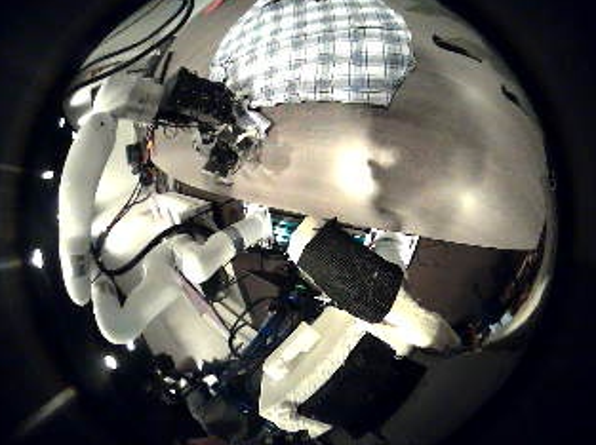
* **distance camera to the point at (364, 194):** 26.1 cm
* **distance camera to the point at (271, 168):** 33.4 cm
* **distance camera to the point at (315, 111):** 23.4 cm
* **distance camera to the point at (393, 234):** 32.7 cm
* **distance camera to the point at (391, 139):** 19.7 cm
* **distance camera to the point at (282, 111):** 26.0 cm
